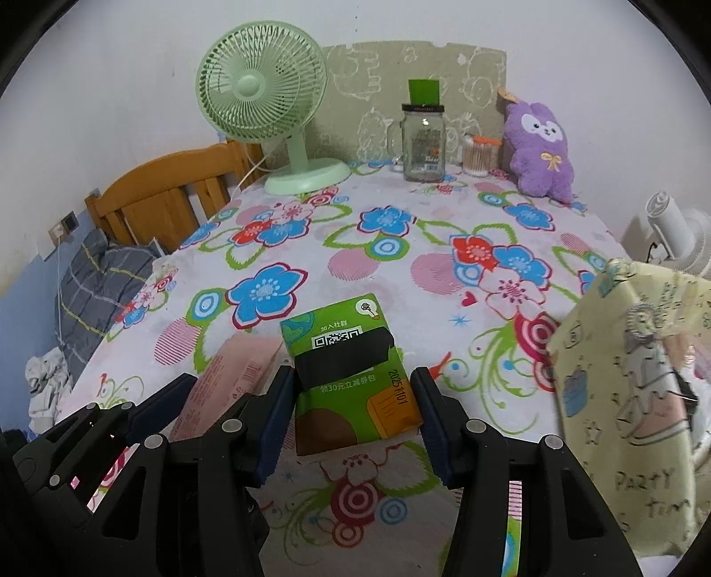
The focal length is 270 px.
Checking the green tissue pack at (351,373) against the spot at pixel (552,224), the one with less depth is the green tissue pack at (351,373).
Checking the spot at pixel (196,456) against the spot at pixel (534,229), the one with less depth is the spot at pixel (196,456).
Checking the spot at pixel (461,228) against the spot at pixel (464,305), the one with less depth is the spot at pixel (464,305).
